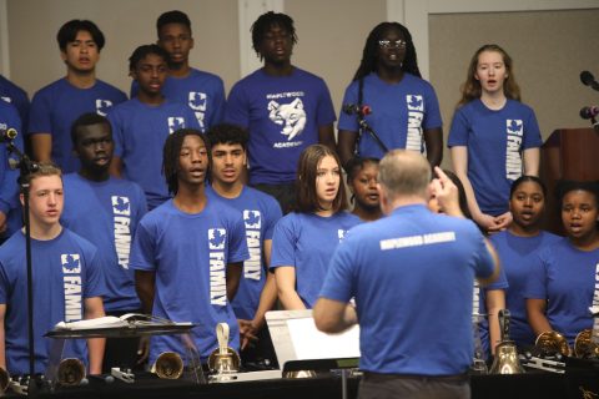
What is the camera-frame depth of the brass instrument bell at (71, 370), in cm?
1075.1
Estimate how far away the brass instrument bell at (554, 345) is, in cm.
1243.0
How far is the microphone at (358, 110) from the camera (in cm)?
1376.4
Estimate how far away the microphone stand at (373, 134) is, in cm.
1414.0
